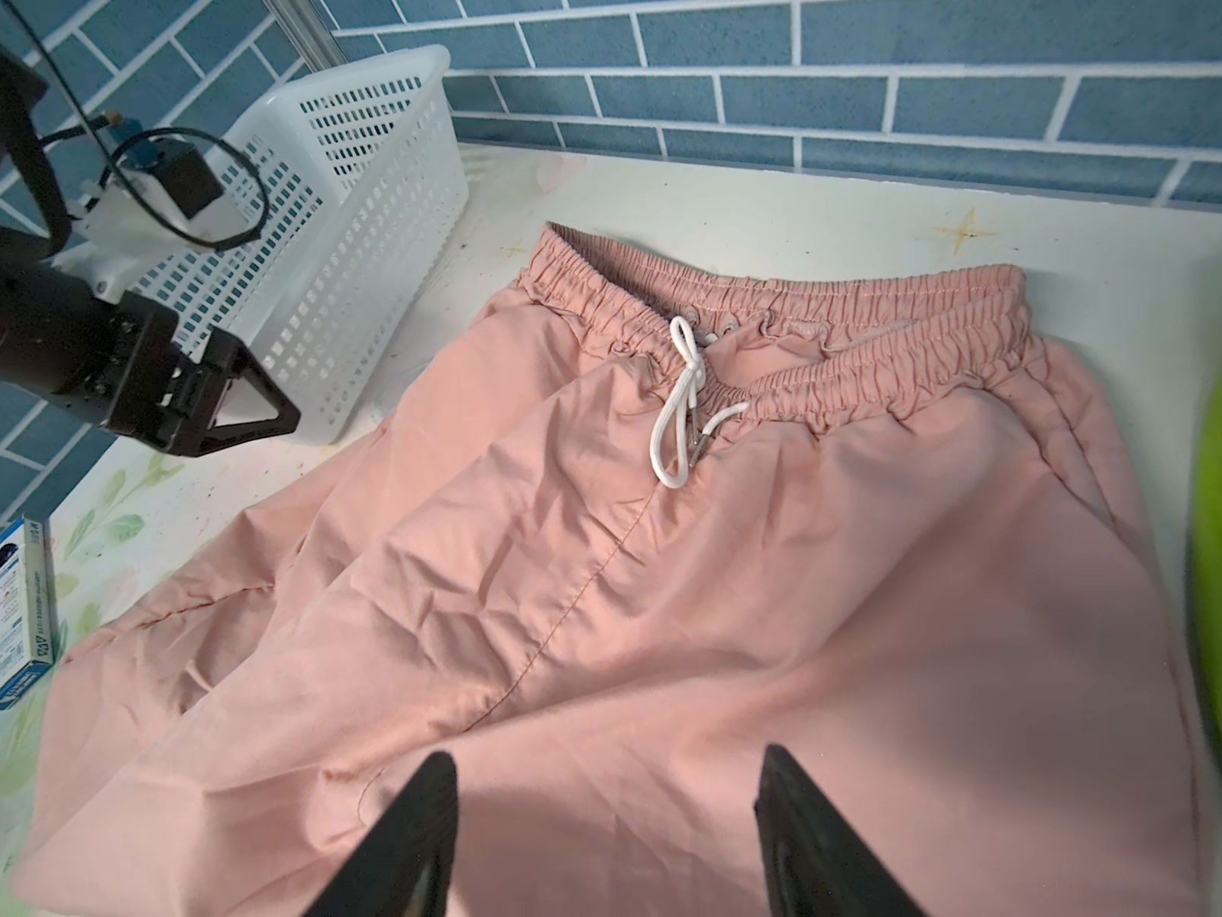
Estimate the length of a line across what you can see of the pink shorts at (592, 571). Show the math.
True size ≈ 58.7 cm
Opposite edges: (179, 571), (1155, 571)
Size in the image = 1155 − 179 = 976 px
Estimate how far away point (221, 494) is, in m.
0.446
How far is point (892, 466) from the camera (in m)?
0.261
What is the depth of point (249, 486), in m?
0.437
